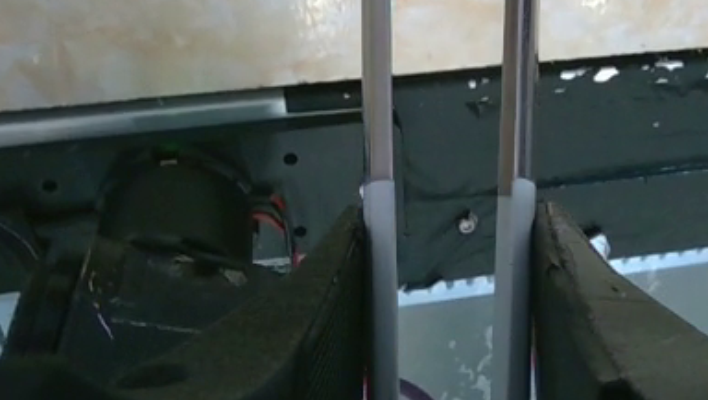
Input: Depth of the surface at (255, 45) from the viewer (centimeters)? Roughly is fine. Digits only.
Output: 33
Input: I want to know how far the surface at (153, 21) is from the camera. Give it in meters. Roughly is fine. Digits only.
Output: 0.32
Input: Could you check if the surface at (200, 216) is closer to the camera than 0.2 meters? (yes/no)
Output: no
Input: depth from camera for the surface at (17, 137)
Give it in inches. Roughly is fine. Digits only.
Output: 14
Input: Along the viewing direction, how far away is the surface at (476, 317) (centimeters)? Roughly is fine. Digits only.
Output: 44
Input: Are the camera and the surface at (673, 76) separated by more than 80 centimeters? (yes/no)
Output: no
